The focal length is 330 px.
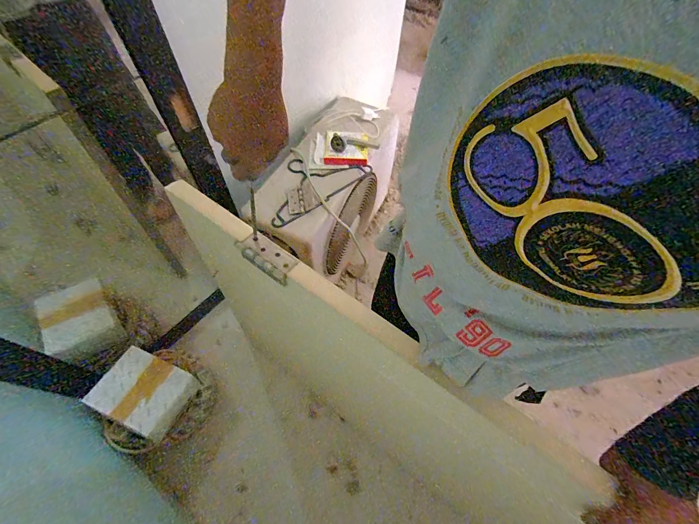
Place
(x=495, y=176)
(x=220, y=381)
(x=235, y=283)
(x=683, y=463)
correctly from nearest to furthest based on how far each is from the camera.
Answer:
(x=495, y=176) < (x=683, y=463) < (x=220, y=381) < (x=235, y=283)

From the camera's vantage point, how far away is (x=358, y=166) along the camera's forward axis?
3.376 feet

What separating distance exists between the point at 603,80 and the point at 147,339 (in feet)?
4.400

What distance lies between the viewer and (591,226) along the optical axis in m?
0.183

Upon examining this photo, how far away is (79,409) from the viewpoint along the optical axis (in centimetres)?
92.4

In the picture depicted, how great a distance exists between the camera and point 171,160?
3.763ft

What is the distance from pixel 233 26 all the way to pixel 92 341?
111.7 centimetres

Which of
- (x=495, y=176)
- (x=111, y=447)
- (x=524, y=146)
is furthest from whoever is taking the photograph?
(x=111, y=447)

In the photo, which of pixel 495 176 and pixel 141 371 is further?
pixel 141 371

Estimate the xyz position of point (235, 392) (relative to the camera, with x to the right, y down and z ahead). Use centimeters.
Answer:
(-41.2, 46.9, 117.2)

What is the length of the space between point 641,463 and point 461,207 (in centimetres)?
40.7

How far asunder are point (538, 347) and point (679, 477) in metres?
0.257

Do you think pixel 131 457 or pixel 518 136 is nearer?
pixel 518 136

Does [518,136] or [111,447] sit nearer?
[518,136]

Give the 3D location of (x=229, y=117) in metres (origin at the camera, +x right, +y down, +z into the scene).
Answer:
(-0.141, -0.170, 0.386)

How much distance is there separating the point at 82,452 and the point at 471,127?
1.218 m

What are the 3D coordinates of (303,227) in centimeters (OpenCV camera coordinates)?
(-13.3, -10.1, 95.1)

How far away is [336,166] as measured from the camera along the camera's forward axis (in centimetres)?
102.9

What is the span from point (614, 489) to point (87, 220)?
4.953 feet

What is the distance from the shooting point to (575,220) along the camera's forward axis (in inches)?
7.44

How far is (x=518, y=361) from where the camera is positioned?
0.329 meters

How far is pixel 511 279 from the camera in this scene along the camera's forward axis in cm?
27.0

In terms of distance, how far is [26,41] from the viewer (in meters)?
0.857
